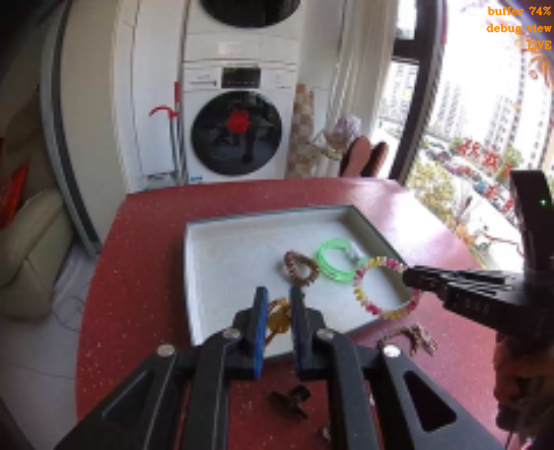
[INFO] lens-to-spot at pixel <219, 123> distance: 96.6 centimeters
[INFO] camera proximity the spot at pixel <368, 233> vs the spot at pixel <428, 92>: the spot at pixel <368, 233>
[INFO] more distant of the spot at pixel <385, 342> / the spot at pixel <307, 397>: the spot at pixel <385, 342>
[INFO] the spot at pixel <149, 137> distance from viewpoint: 88.8 centimeters
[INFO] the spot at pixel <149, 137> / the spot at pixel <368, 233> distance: 112.5 centimeters
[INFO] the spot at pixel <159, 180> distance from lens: 107.6 centimeters
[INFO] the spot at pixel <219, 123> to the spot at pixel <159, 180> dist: 47.8 centimeters
